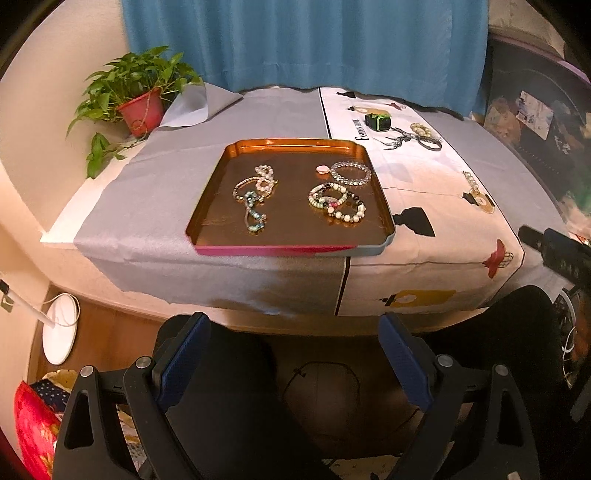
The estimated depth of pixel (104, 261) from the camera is 320 mm.
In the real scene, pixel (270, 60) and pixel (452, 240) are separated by 764 mm, point to point.
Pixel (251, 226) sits 277 mm from the camera.
